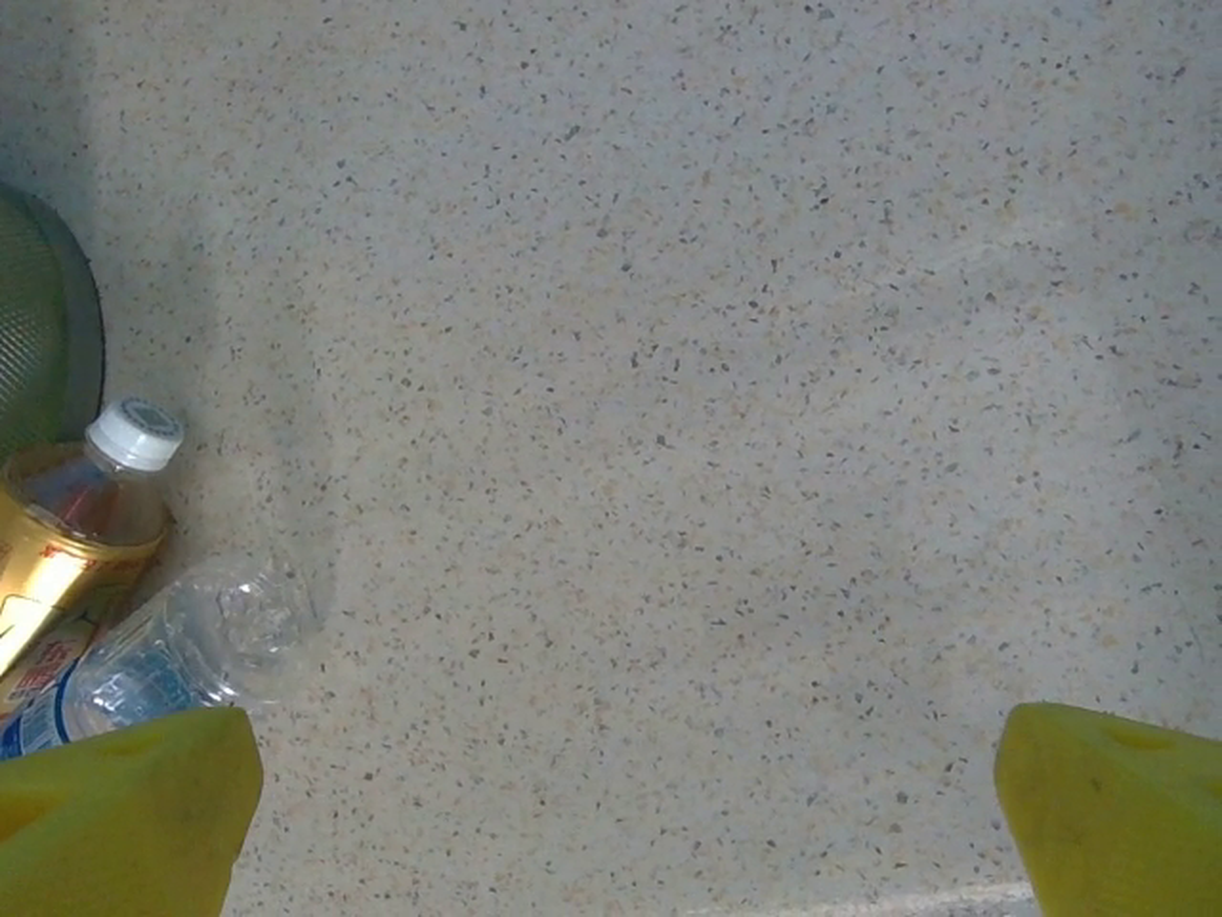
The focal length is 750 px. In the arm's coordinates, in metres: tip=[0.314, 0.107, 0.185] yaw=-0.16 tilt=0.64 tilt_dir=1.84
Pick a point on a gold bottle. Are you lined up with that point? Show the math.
Gold bottle: pixel (73, 526)
Where the gripper would land if lowered straight down: (773, 618)
Offset right in the picture ≈ -0.263 m
Offset up in the picture ≈ 0.037 m
Picture right, in the arm's axes = (cos(yaw), sin(yaw)) = (cos(-0.16), sin(-0.16)) = (0.987, -0.159)
Picture up, in the arm's axes = (-sin(yaw), cos(yaw)) = (0.159, 0.987)
Move = offset right × picture right + offset up × picture up = -0.263 × (0.987, -0.159) + 0.037 × (0.159, 0.987) = (-0.254, 0.078) m
Target = tip + move = (0.314, 0.107) + (-0.254, 0.078) = (0.060, 0.185) m
Length of the move = √((-0.254)² + 0.078²) = 0.266 m
Lined up (within 0.02 m)? 0.266 ≥ 0.02, so no
